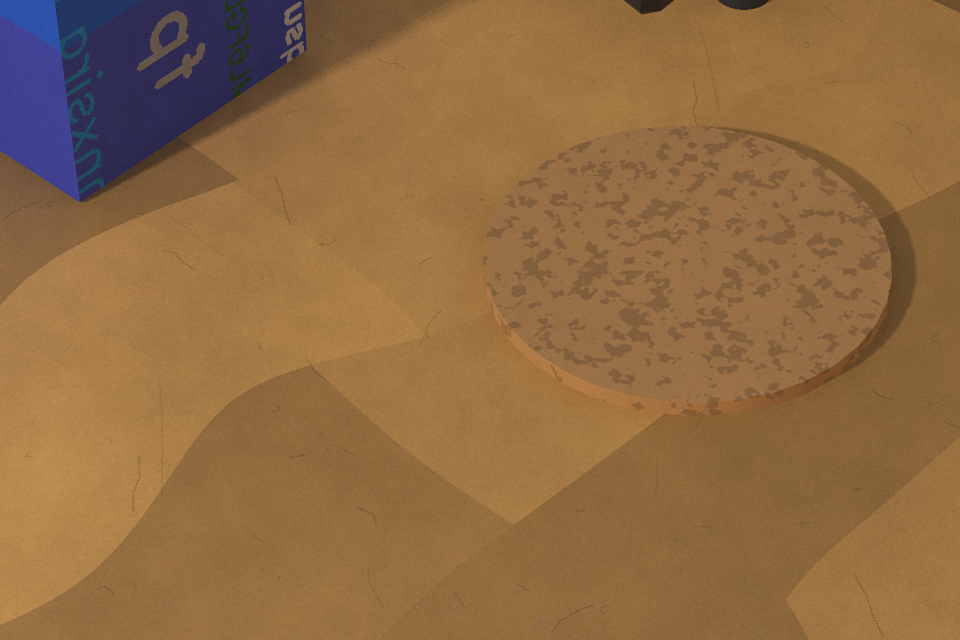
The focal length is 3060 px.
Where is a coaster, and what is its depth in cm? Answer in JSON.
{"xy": [687, 270], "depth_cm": 67.0}
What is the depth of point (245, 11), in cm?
70.6
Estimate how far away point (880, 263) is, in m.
0.672
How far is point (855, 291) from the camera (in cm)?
66.5
